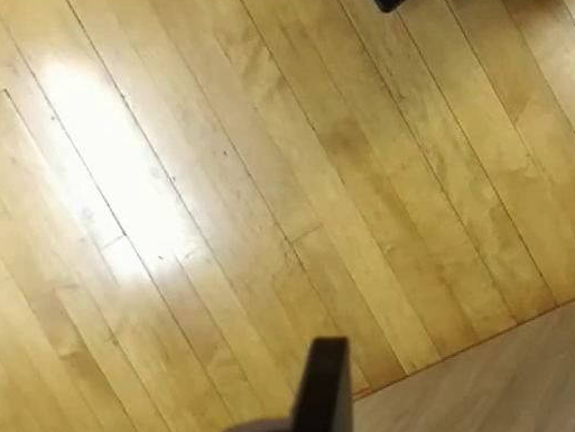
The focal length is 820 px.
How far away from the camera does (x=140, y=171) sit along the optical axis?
4.473 feet

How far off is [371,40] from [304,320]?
0.429 m

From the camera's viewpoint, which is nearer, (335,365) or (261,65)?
(335,365)

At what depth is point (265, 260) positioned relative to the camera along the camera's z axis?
1288mm

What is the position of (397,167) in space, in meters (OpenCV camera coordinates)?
(0.156, -0.068, 1.163)

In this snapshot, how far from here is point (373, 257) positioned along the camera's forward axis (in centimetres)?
120.3

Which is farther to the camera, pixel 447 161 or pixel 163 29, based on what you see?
pixel 163 29

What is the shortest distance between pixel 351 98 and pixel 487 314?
0.362 meters

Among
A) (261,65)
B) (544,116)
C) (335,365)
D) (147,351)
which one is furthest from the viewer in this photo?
(147,351)

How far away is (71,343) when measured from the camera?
58.81 inches

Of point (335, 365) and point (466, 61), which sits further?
point (466, 61)

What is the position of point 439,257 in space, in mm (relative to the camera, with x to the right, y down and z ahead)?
(218, 59, 1158)

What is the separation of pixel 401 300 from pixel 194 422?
44.1 cm

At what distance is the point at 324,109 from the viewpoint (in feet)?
3.929

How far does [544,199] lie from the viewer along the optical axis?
107.6 centimetres

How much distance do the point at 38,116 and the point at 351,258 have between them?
580 mm

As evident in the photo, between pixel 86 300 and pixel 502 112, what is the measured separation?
782 mm

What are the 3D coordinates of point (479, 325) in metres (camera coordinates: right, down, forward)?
(0.274, 0.157, 1.146)

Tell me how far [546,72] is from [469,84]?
0.343 feet

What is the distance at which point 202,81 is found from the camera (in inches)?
50.44

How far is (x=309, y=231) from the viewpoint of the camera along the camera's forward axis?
1243 millimetres

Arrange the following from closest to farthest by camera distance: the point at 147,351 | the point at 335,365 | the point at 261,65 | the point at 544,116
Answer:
the point at 335,365 → the point at 544,116 → the point at 261,65 → the point at 147,351

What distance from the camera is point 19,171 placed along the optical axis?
1474 millimetres
